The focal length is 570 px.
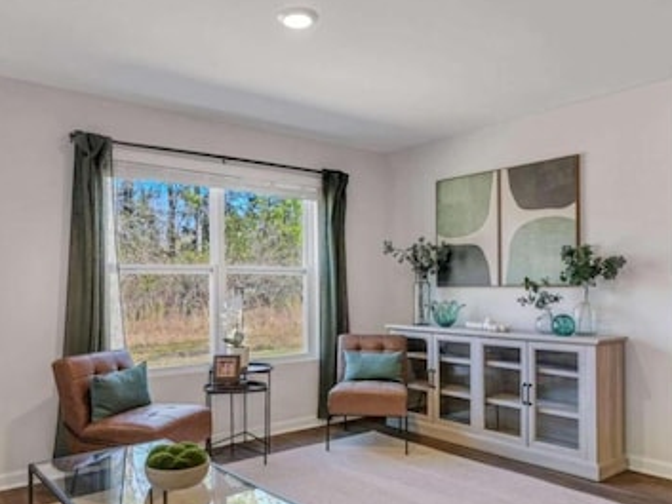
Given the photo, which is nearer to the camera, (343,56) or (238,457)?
(343,56)

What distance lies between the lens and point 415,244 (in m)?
5.22

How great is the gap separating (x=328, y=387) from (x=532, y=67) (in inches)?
113

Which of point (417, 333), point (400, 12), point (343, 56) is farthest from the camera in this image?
point (417, 333)

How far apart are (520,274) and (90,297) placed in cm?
309

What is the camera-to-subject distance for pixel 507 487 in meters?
3.33

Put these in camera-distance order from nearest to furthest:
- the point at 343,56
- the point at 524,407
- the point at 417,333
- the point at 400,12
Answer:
1. the point at 400,12
2. the point at 343,56
3. the point at 524,407
4. the point at 417,333

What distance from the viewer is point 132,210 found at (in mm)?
4035

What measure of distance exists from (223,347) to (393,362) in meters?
1.32

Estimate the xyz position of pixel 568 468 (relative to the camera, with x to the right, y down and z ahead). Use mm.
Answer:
(1489, 1403, 3625)

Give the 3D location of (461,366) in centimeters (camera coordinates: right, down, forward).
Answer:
(96, 89, 437)

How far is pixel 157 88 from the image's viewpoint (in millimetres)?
3672

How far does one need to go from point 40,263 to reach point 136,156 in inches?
37.9

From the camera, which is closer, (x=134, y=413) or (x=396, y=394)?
(x=134, y=413)

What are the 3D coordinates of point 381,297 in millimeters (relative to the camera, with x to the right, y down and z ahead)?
(428, 451, 5458)

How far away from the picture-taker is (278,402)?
461 cm

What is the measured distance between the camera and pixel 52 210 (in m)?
3.60

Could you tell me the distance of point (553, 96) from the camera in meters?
3.98

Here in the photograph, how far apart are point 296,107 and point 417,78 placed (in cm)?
91

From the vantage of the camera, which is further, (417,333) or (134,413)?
(417,333)

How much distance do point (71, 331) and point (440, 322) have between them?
110 inches

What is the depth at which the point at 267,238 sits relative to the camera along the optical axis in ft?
15.6

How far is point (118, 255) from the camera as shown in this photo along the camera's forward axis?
3.93 meters
